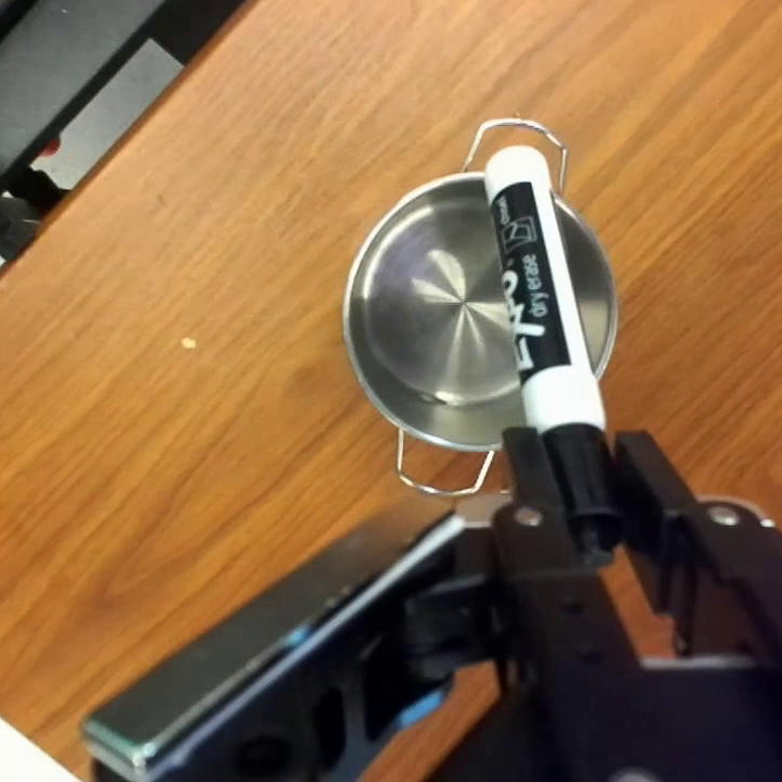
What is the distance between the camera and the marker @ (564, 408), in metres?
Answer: roughly 0.172 metres
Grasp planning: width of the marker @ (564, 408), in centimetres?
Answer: roughly 1.7 centimetres
